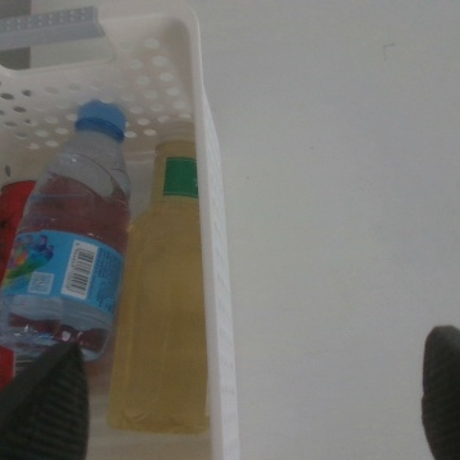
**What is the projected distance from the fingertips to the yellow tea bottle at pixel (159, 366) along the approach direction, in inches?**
8 inches.

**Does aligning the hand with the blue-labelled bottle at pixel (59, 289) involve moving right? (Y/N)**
N.

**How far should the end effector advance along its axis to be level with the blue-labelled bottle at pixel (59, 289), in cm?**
18 centimeters.

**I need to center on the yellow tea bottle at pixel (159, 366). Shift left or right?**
Left.

